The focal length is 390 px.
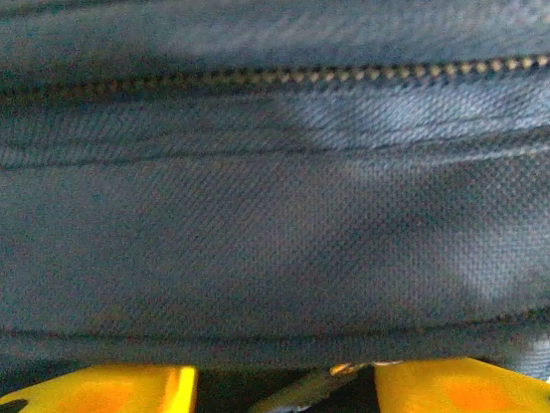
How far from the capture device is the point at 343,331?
6.8 centimetres

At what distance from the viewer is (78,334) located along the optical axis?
72mm

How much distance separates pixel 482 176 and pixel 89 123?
67 mm

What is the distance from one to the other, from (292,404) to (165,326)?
0.116 feet

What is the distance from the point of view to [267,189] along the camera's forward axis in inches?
2.58

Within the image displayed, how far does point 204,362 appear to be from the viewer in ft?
0.23

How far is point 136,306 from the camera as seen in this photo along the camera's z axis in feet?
0.23

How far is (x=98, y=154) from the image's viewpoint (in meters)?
0.07

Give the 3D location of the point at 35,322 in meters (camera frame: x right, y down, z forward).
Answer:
(-0.045, 0.022, 0.073)

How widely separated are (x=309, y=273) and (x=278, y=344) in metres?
0.01

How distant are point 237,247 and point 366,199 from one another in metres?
0.02

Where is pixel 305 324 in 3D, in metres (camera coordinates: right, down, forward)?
(0.006, 0.021, 0.069)

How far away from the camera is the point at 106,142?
0.07m

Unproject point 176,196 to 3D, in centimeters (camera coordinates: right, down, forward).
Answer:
(-1.7, -0.2, 6.7)

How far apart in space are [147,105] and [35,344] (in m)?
0.05

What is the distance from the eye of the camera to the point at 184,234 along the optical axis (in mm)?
68

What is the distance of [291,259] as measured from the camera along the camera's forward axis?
0.218 feet

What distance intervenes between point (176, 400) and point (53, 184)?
0.04 metres
